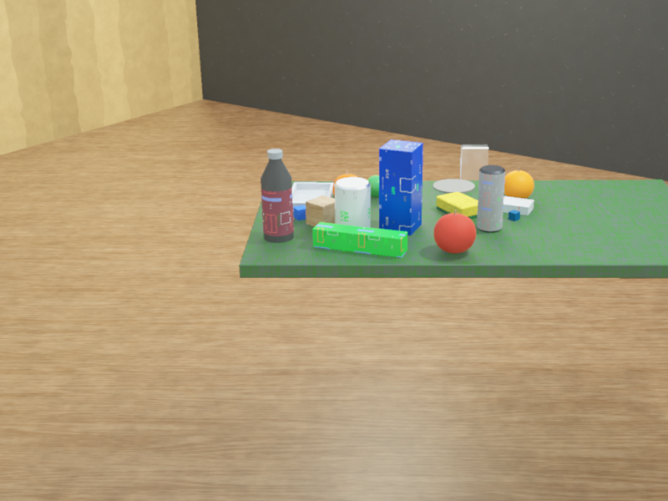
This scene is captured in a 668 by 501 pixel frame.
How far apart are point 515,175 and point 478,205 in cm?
20.6

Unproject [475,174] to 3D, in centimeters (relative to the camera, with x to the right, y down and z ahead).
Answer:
(63.2, -34.1, 408.1)

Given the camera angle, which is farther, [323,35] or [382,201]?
[323,35]

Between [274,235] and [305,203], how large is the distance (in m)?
0.194

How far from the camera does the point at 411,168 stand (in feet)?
6.073

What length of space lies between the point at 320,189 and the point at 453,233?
50.1 cm

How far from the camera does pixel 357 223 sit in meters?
1.889

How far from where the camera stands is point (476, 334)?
113.78 inches

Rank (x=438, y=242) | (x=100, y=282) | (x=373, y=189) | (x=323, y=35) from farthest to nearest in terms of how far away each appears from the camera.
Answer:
1. (x=323, y=35)
2. (x=100, y=282)
3. (x=373, y=189)
4. (x=438, y=242)

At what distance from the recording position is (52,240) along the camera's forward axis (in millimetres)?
3705

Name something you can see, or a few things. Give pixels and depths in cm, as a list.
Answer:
- sponge (457, 204): 198.8 cm

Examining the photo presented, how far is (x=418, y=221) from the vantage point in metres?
1.944

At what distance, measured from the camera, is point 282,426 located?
2.433m

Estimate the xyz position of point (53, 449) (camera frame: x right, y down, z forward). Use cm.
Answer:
(-72.3, 51.3, 235.4)

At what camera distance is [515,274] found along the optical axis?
176.9 cm

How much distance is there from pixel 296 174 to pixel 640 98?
164.0 centimetres

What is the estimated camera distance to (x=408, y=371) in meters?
2.683
